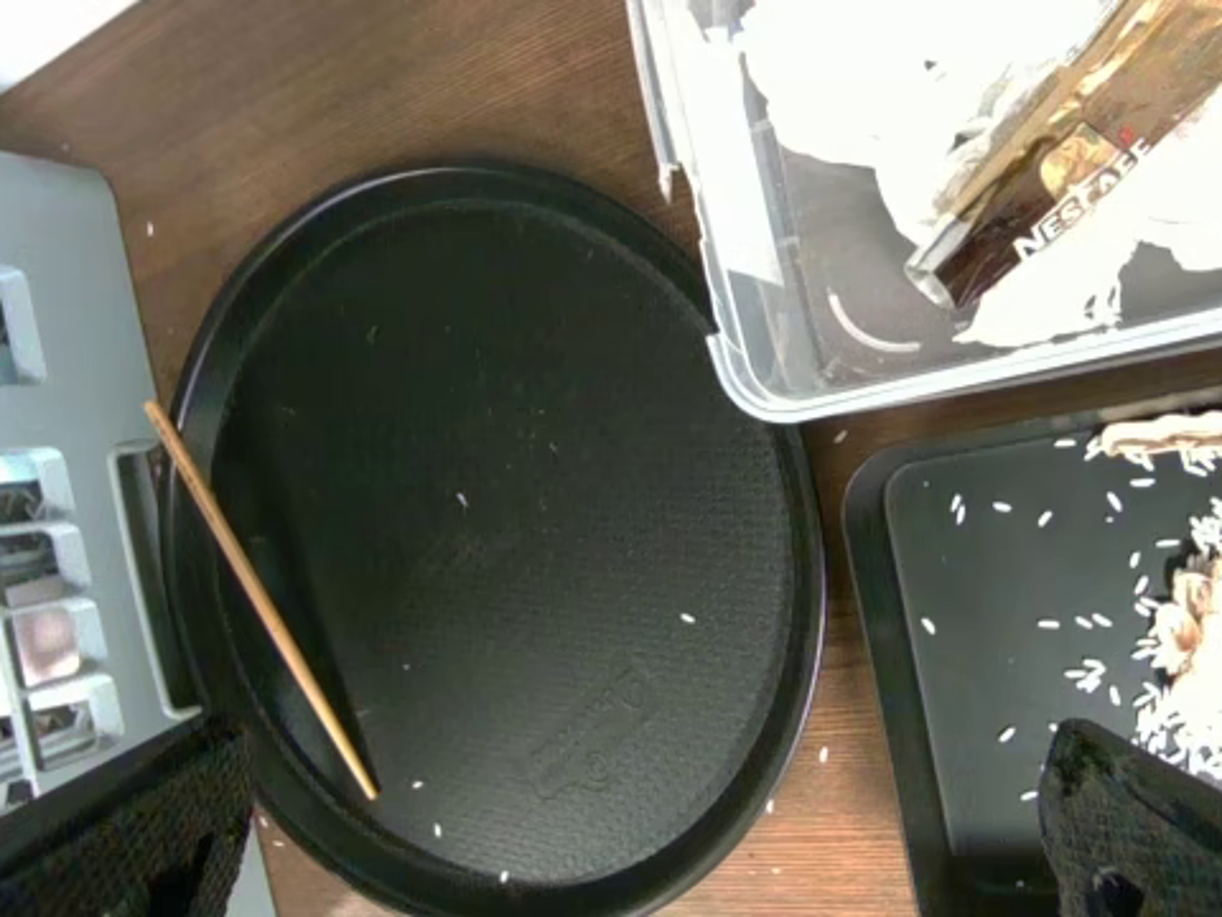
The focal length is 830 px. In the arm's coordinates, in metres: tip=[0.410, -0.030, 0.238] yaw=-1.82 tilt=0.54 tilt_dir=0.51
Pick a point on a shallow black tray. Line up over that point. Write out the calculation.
Shallow black tray: pixel (991, 574)
Where the gripper would land: (882, 524)
Offset right in the image: about 0.039 m
Offset up in the image: about -0.017 m
Image right, in the arm's axes = (cos(yaw), sin(yaw)) = (cos(-1.82), sin(-1.82)) = (-0.247, -0.969)
Image up, in the arm's axes = (-sin(yaw), cos(yaw)) = (0.969, -0.247)
Move = offset right * image right + offset up * image up = 0.039 * (-0.247, -0.969) + (-0.017) * (0.969, -0.247) = (-0.026, -0.034) m
Goal = tip + move = (0.410, -0.030) + (-0.026, -0.034) = (0.384, -0.064) m
Length of the move = sqrt((-0.026)^2 + (-0.034)^2) = 0.043 m
Lined up to begin with (within 0.02 m)? 0.043 >= 0.02, so no
